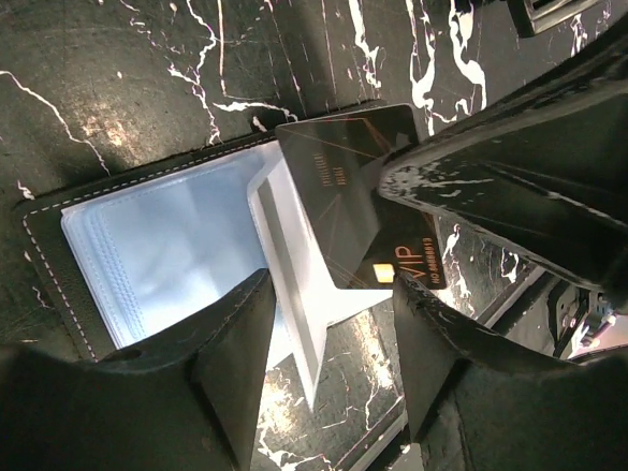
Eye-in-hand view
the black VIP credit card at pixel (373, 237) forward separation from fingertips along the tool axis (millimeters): 27
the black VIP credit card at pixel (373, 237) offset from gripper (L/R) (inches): right by 0.6
